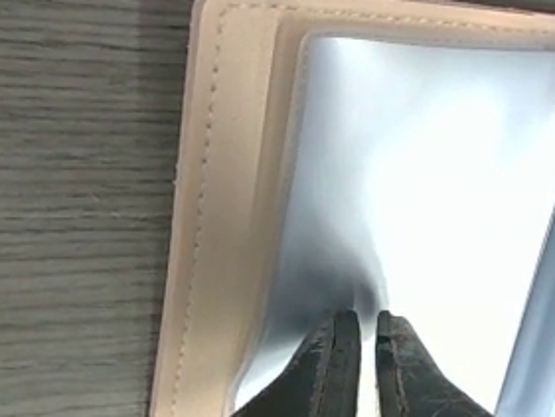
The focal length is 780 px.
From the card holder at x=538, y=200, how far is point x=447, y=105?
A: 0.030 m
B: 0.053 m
A

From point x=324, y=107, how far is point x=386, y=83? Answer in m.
0.011 m.

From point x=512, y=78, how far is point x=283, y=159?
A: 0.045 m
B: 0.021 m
A

